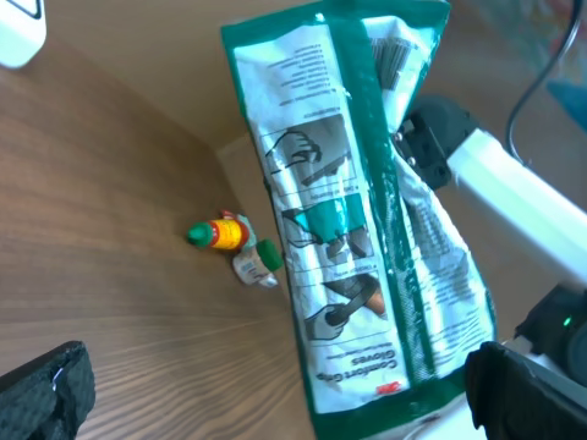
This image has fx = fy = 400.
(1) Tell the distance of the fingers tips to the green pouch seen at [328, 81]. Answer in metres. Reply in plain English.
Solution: Straight-line range from the fingertips to the green pouch seen at [328, 81]: 0.182m.
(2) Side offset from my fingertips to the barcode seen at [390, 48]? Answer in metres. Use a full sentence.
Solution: Lining my fingers up with the barcode seen at [390, 48] takes a sideways move of 0.063m right.
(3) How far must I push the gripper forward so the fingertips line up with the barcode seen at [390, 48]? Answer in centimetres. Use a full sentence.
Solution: The fingertips would come level with the barcode seen at [390, 48] after a forward move of 18.4cm.
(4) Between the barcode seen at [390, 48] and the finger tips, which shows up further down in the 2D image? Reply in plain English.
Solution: In the 2D image, the finger tips appear further down.
